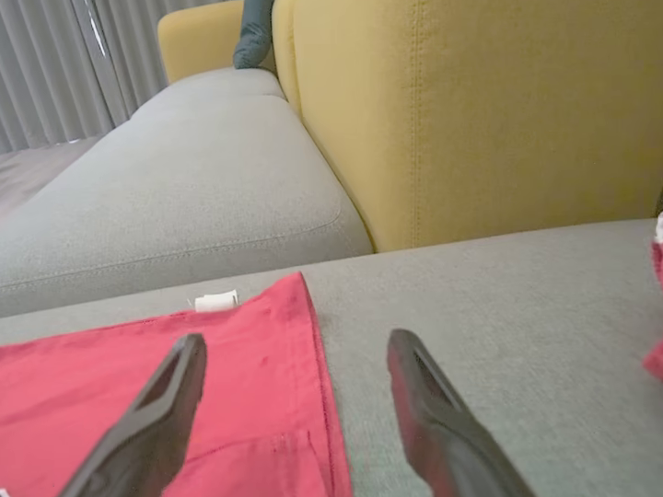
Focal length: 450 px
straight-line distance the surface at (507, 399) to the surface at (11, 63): 4118mm.
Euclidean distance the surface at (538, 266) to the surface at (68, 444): 314mm.
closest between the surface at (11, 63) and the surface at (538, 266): The surface at (538, 266).
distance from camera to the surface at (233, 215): 567mm.
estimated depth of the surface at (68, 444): 200mm.
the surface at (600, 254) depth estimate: 343mm.
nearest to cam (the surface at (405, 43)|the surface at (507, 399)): The surface at (507, 399).
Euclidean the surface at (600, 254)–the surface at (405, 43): 255mm.
